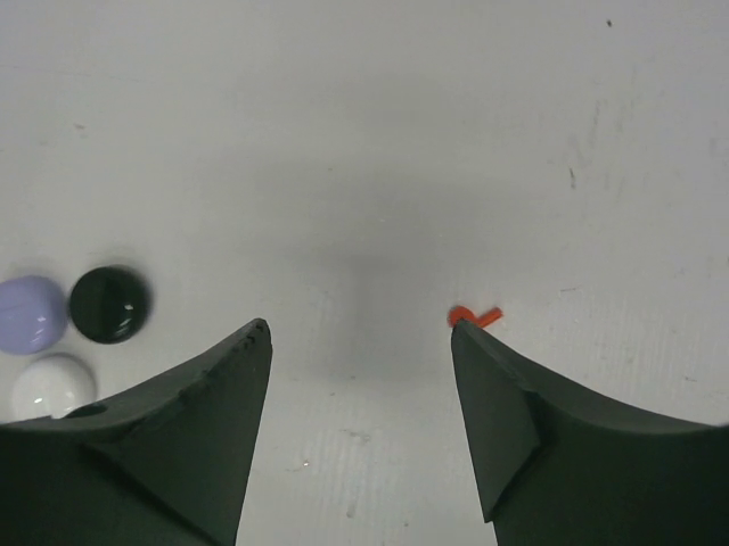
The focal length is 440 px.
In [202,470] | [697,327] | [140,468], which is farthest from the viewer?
[697,327]

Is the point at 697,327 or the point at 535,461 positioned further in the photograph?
the point at 697,327

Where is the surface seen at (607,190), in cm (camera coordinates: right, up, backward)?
(14.8, 5.3, -27.0)

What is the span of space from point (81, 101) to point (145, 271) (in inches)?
4.76

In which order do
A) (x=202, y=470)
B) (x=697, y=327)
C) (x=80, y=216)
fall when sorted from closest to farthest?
(x=202, y=470), (x=697, y=327), (x=80, y=216)

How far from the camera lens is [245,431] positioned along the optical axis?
0.118 m

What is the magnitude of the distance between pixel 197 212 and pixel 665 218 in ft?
0.958

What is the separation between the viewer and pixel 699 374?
266 millimetres

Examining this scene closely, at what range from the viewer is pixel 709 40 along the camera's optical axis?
26.6cm

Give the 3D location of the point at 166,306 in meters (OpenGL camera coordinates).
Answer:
(-0.129, -0.020, -0.287)

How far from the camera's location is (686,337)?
0.876ft

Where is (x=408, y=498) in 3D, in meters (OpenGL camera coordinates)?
(0.026, -0.140, -0.277)

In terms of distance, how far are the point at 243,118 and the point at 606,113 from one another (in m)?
0.227

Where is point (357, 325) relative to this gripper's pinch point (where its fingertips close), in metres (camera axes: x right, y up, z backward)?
(-0.004, -0.014, -0.130)

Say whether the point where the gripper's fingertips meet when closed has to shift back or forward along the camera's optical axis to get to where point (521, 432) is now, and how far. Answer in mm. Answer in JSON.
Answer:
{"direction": "back", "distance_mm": 62}

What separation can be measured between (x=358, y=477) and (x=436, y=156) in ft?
0.682

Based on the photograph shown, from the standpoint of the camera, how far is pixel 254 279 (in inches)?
11.14

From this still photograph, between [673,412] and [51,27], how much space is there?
1.535 ft

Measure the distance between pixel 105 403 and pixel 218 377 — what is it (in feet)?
0.073

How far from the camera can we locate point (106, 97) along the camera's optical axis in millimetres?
289

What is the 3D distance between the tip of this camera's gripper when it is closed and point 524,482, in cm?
7.5

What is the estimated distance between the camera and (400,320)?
277 mm

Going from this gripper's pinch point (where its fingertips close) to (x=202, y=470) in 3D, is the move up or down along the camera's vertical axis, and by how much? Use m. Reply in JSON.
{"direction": "down", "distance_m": 0.021}

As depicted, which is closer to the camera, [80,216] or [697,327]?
[697,327]

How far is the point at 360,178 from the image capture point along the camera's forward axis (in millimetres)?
279

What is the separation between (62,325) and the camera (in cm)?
28.4

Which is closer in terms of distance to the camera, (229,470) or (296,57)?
(229,470)
